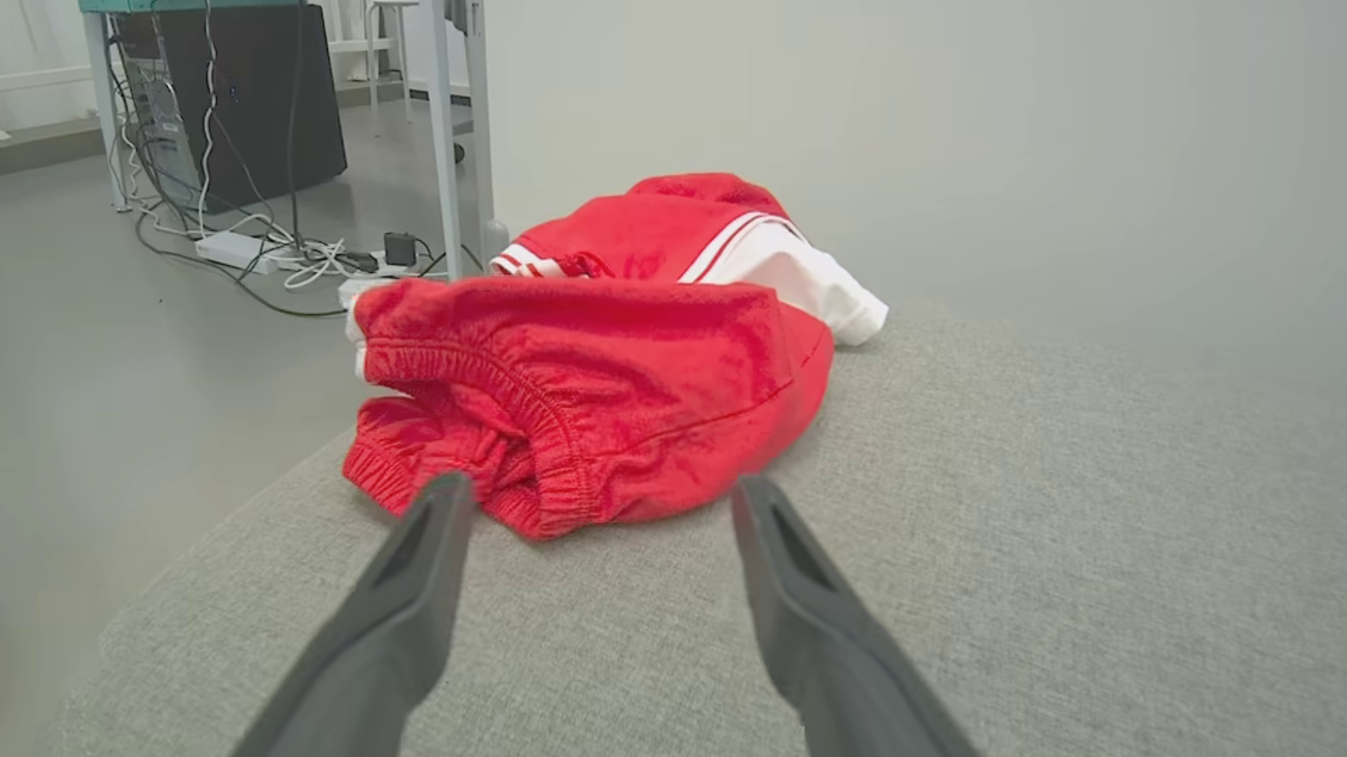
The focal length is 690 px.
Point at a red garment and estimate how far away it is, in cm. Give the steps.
Position in the image: (609, 393)
Edge pixels: (586, 524), (589, 281)
Span in pixels = sqrt((589 - 586)**2 + (524 - 281)**2) = 243 px
True span ~ 9.2 cm
Depth = focal length * true span / span in pixels = 690 * 9.2 / 243 = 26.1 cm
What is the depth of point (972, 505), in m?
0.26
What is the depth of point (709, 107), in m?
0.75
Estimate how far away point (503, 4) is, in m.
0.80
